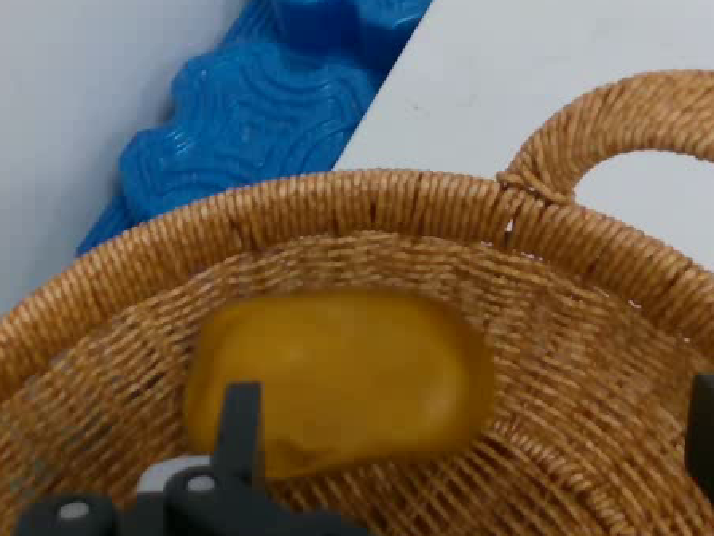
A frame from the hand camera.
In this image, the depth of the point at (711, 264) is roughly 34.7 cm.
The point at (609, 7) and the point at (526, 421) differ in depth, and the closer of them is the point at (526, 421).
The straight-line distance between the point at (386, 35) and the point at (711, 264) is 21.3 cm.
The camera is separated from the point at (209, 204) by 27.8 cm.
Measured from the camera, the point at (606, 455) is 29.6 cm away.
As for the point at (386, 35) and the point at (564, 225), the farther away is the point at (386, 35).
